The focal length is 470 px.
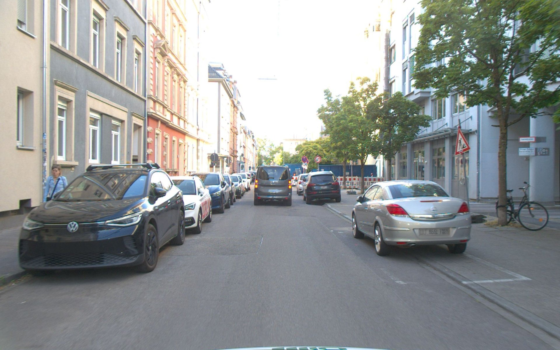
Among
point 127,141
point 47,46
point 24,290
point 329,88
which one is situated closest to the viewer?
point 24,290

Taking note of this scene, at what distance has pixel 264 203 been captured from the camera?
24.2 m

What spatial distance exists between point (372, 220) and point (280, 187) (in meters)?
12.2

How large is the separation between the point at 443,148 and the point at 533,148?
32.2ft

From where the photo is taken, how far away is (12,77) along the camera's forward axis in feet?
36.7

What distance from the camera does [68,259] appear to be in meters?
6.85

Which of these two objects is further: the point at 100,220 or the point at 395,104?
the point at 395,104

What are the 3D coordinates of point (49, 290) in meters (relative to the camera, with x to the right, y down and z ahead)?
(-3.22, 1.55, 6.46)

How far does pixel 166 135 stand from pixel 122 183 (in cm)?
1976

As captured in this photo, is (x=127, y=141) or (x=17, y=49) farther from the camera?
(x=127, y=141)

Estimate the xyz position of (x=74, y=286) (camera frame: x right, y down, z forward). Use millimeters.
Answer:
(-2929, 1526, 6576)

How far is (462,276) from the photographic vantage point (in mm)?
7264

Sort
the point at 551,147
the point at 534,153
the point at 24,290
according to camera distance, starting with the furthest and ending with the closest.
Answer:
the point at 551,147
the point at 534,153
the point at 24,290

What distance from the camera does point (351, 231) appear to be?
13.0 metres

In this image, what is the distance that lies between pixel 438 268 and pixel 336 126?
25.4 m

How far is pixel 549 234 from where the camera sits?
36.7 feet

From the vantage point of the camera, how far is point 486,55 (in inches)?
514

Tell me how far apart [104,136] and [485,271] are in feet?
48.4

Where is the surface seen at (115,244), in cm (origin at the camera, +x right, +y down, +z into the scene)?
(-243, 99, 678)

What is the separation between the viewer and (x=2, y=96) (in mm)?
10740

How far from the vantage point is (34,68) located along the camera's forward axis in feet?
40.0

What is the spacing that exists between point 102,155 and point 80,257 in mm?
11972

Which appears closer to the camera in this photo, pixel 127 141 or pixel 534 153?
pixel 534 153
